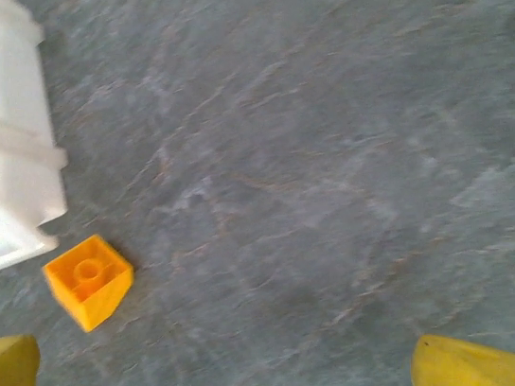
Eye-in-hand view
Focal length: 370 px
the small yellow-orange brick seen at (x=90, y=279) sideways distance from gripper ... 0.068 metres left
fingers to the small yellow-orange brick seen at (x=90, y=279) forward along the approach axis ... 0.084 metres
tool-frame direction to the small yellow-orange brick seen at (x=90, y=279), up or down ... down
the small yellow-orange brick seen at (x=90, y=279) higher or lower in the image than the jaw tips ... higher
